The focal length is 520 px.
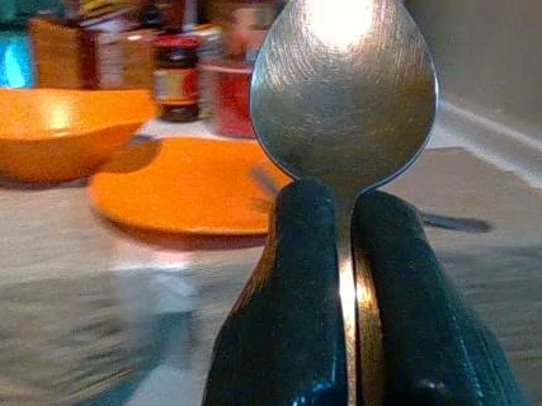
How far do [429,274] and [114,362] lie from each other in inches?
12.83

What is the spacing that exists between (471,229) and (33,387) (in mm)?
322

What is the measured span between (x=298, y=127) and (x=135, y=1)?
2.060ft

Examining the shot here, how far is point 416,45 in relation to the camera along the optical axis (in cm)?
12.1

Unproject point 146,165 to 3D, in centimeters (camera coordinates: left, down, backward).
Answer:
(11.4, -3.5, -48.3)

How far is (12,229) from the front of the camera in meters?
0.376

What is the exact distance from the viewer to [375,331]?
68mm

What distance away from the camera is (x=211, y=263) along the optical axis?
339mm

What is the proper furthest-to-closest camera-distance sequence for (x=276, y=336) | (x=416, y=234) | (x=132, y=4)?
(x=132, y=4) → (x=416, y=234) → (x=276, y=336)

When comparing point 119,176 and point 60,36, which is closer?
point 119,176

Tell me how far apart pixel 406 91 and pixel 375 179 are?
2.2 centimetres

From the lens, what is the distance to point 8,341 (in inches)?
13.04

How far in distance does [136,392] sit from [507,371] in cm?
37.6

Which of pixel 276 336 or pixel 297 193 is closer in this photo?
pixel 276 336

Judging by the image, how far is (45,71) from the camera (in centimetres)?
69.3

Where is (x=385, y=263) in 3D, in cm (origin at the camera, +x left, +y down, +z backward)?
(-1.6, 0.9, -7.4)

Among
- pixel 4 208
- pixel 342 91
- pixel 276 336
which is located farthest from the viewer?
pixel 4 208

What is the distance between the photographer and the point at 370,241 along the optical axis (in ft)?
0.265

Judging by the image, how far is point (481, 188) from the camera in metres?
0.474

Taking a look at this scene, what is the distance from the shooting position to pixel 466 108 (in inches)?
24.97

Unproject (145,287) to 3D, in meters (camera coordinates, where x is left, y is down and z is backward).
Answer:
(0.079, 0.053, -0.336)

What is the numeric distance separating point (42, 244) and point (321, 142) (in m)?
0.290

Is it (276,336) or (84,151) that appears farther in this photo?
(84,151)
